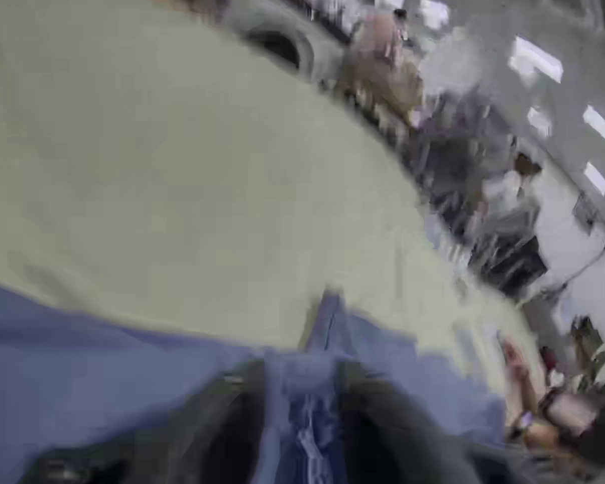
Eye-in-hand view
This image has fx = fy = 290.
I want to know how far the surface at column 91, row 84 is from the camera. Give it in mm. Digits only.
194
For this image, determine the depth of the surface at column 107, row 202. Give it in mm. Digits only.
157
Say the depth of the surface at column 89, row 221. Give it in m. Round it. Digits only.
0.14
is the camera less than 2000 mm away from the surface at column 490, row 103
yes
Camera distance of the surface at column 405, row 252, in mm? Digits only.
516
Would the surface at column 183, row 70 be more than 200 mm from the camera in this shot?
yes
